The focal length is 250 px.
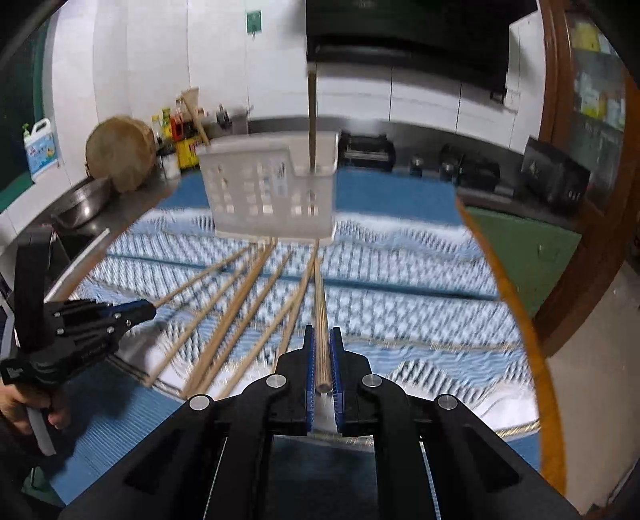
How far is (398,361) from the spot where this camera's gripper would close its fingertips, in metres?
0.12

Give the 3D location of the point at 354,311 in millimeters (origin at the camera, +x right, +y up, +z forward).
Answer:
(38, -41, 258)

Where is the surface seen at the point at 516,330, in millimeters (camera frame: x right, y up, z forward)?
(239, -70, 221)

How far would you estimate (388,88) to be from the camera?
824 millimetres

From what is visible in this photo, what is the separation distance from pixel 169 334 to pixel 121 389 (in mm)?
89

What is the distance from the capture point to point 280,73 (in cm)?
83.3

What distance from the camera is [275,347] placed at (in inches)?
8.96

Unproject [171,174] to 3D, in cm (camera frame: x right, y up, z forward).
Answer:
(-52.8, 35.2, 71.9)

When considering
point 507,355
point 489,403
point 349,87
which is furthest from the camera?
point 349,87

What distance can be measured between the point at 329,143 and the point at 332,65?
87.3cm

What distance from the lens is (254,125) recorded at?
996mm

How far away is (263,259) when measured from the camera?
31.7cm

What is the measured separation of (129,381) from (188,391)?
0.267 feet

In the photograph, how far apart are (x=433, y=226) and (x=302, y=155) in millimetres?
241

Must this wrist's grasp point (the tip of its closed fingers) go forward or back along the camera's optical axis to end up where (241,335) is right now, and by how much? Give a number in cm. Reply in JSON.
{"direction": "forward", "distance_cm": 10.8}

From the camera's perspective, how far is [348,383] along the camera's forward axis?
81mm

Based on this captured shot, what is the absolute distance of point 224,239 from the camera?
1.191 feet

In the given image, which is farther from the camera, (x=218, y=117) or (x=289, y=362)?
(x=218, y=117)

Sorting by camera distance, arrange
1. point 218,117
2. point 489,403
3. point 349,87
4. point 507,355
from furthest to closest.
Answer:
point 349,87
point 218,117
point 507,355
point 489,403

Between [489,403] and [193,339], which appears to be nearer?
[489,403]

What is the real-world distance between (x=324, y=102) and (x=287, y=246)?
36.49 inches

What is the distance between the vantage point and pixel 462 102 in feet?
2.56

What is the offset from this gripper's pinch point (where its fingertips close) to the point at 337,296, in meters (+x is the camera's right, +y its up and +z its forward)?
(0.020, 0.010, 0.146)

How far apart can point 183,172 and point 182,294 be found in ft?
2.29

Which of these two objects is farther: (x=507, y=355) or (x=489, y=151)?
(x=489, y=151)

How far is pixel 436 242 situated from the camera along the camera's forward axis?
348mm

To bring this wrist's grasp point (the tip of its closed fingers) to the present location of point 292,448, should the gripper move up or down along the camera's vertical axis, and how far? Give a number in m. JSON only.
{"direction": "down", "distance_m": 0.101}
